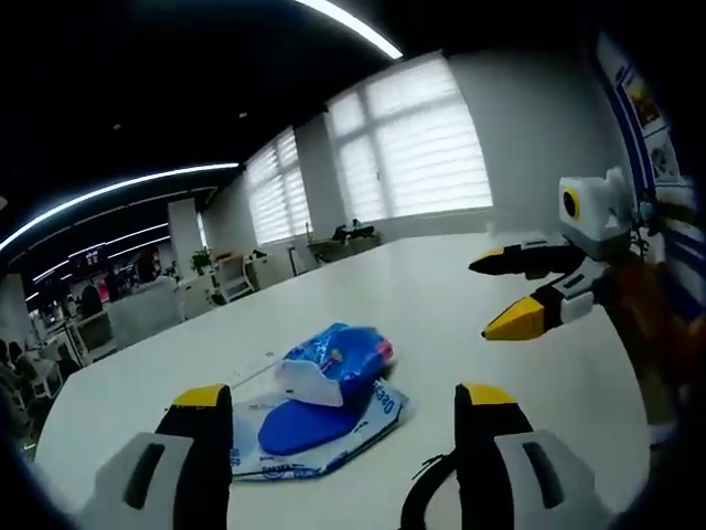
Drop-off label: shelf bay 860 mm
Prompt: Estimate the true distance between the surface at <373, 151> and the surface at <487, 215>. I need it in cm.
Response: 139.1

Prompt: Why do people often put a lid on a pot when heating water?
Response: A lid keeps the heat in, so the water boils sooner.

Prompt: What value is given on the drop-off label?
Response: The label gives 860 mm.

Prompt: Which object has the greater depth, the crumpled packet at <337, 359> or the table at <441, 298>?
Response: table

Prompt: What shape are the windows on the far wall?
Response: Roughly rectangular.

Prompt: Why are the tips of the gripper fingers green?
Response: They aren't green; they're yellow.

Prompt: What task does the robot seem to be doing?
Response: It seems to be handling the packaging lying on the table.

